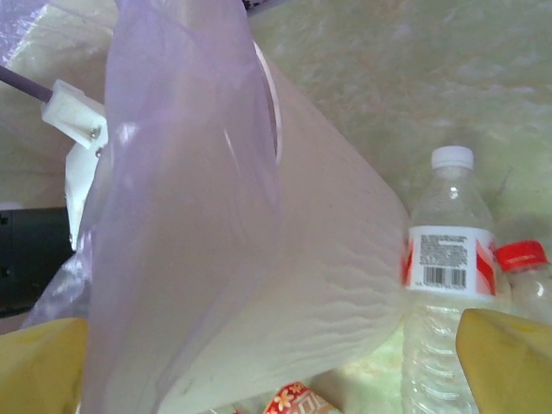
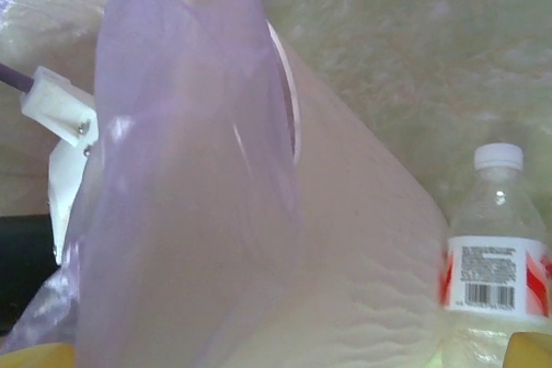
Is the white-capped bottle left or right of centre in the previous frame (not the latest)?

right

